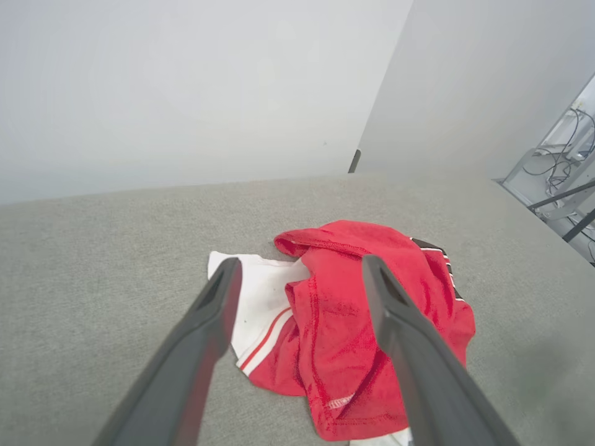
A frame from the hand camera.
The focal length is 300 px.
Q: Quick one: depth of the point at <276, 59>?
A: 55 cm
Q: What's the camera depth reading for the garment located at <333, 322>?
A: 23 cm
